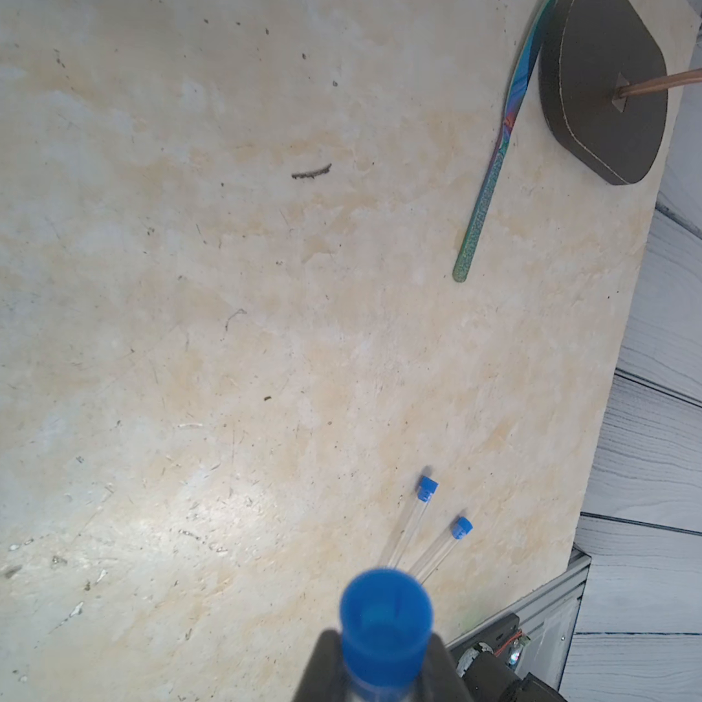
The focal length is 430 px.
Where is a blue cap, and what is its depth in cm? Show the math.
Pixel: (401, 638)
Endpoints: (341, 636), (429, 636)
Size in pixels = 429 - 341 = 88 px
Actual size ≈ 1.5 cm
Distance = focal length · actual size / size in pixels = 430 · 1.5 / 88 = 7.3 cm
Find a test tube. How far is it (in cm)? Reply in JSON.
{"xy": [462, 525], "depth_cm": 46.6}
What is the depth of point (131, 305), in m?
0.231
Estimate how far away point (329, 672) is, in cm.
7.7
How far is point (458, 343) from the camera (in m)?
0.398
